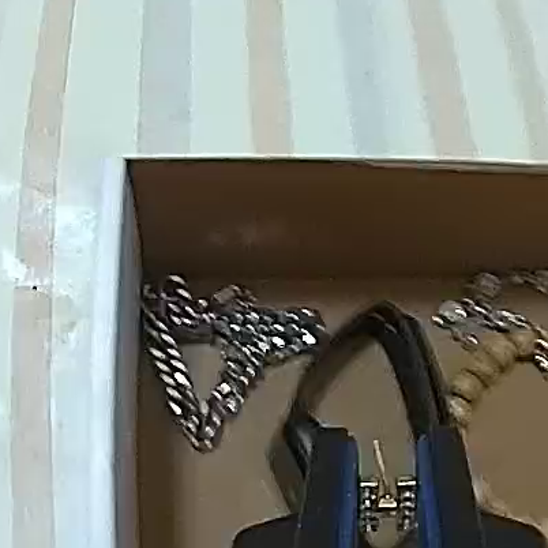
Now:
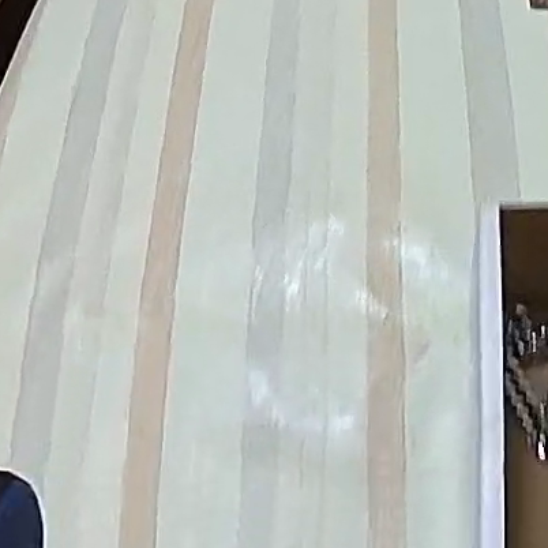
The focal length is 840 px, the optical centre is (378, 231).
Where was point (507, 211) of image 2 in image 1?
[136, 163]
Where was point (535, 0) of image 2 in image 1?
out of view
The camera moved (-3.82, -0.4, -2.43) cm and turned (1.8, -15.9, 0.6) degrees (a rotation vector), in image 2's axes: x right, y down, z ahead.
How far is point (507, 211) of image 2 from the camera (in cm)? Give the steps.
In image 1: (136, 163)
Lens distortion: too large to triangulate
Depth ≈ 23.2 cm
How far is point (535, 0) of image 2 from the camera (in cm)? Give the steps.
In image 1: out of view, so can't triangulate
Depth ≈ 35.6 cm
